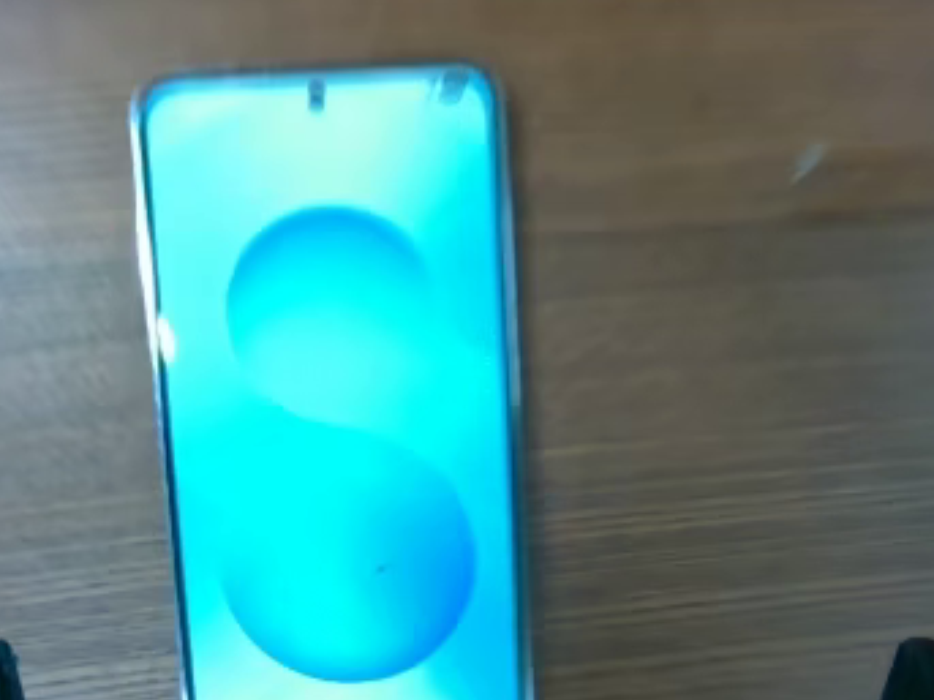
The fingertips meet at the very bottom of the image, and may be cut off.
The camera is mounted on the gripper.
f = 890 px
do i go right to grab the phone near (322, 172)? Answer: No
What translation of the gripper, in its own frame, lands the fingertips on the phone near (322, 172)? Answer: 1.0 inches left, 1.3 inches up, 4.0 inches forward
